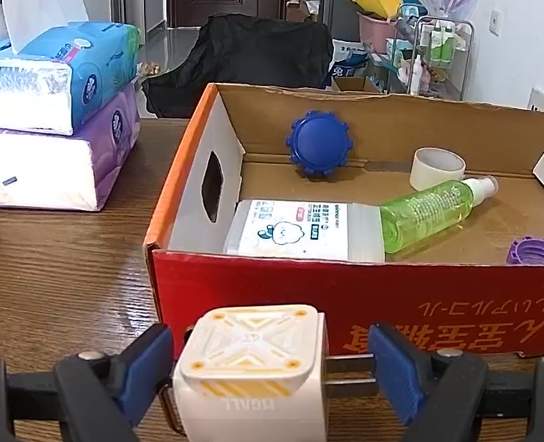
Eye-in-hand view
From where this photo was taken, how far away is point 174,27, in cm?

Somewhere near 431.5 centimeters.

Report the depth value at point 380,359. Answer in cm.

Around 12.7 centimeters.

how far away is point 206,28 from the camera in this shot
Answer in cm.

Depth: 157.6 centimeters.

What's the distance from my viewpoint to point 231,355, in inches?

Looks like 4.7 inches.

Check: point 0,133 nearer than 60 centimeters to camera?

Yep.

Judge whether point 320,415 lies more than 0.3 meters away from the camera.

Nope.

